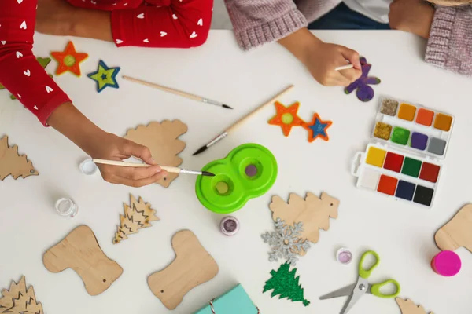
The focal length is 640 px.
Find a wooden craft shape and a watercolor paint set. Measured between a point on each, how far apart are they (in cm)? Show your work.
Wooden craft shape: at (182, 270), depth ≈ 91.0 cm
Watercolor paint set: at (404, 152), depth ≈ 93.7 cm
Gap in the image plane ≈ 36.2 cm
Depth gap = 93.7 - 91.0 = 2.7 cm
Total distance = √(gap in the image plane² + depth gap²) = √(36.2² + 2.7²) = 36.3 cm
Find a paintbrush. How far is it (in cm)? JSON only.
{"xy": [161, 166], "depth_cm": 85.2}
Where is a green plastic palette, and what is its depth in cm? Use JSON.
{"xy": [237, 178], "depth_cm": 89.9}
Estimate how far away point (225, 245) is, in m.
0.915
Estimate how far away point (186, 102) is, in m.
0.947
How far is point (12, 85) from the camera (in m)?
0.885
